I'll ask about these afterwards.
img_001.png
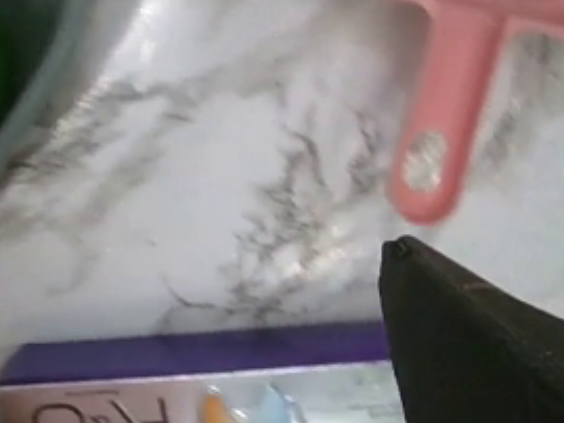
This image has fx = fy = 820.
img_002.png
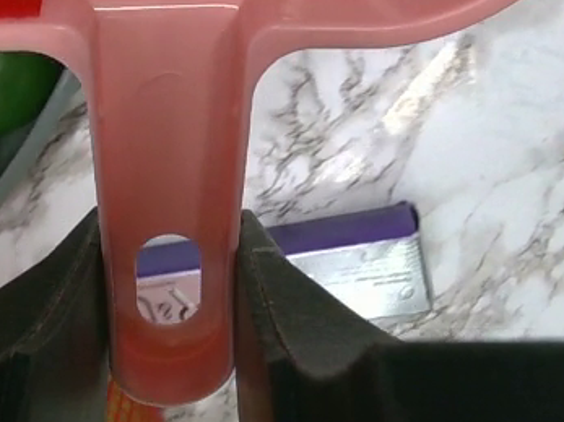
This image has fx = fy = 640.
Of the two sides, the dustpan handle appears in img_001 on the right.
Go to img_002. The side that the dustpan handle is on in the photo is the left.
